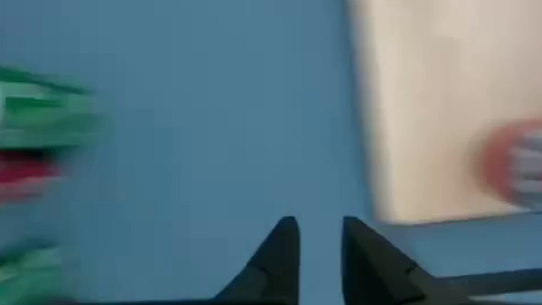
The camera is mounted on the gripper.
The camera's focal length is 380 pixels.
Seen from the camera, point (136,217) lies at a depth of 37.9 cm.
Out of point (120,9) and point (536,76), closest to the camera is point (536,76).
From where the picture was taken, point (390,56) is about 29.6 cm away.
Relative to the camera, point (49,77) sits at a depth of 38.2 cm.
